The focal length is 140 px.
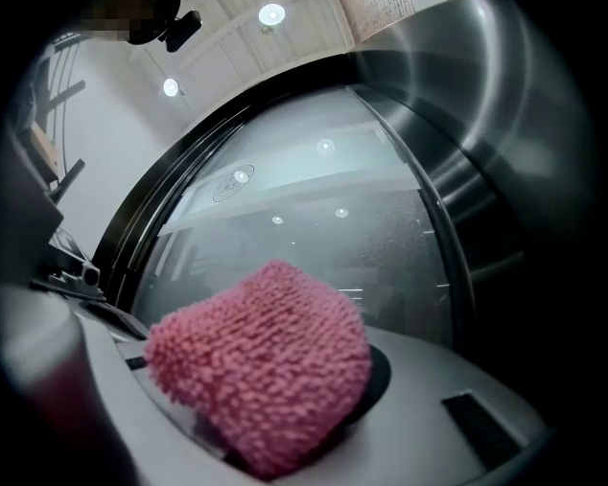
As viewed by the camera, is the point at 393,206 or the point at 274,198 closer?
the point at 393,206

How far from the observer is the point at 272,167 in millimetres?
258

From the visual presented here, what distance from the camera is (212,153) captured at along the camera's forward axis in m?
0.583

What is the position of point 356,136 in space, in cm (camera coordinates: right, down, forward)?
(9.7, -19.6, 22.2)

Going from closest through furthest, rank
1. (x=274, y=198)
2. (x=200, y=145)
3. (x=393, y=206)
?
(x=393, y=206) → (x=274, y=198) → (x=200, y=145)

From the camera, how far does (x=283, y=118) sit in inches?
17.91

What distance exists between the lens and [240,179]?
0.936ft

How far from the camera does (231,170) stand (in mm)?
342

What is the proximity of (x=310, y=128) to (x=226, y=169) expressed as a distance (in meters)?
0.259

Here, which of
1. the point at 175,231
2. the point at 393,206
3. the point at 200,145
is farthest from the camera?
the point at 200,145

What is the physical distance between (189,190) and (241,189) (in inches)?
15.61

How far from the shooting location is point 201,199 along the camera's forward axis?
0.331 metres

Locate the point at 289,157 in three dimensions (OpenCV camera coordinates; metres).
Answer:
(-0.029, -0.166, 0.256)

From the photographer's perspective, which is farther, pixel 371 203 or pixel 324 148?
pixel 324 148

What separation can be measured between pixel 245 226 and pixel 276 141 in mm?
270

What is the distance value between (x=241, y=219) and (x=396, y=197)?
0.711ft

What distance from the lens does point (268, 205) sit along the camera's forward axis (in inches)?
8.19

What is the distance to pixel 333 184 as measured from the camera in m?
0.181

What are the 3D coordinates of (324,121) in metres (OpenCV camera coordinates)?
(0.053, -0.308, 0.299)

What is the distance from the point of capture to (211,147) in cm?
56.8

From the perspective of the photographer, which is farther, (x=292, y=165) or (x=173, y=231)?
(x=173, y=231)

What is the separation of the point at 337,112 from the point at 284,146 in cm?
19.4

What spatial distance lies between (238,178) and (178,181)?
1.264 ft
